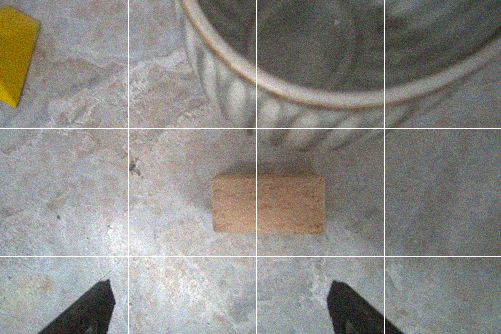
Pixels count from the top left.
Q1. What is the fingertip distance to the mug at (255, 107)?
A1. 75 millimeters

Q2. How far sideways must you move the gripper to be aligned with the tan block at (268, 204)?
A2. right by 29 millimeters

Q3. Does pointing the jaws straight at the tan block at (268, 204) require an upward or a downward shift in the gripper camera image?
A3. up

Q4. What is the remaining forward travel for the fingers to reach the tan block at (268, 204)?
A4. 37 millimeters

